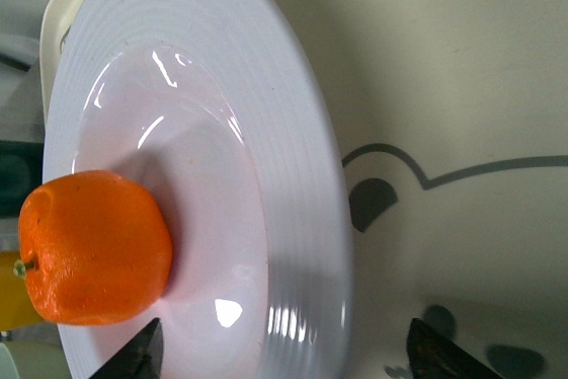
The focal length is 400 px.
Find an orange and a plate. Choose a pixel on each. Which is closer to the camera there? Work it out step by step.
Orange: at (94, 248), depth ≈ 16.1 cm
Plate: at (295, 193), depth ≈ 10.1 cm
Comparison: 10.1 < 16.1
Closer to the camera: plate
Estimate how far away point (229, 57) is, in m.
0.115
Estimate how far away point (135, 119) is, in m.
0.191
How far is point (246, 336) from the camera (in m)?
0.151
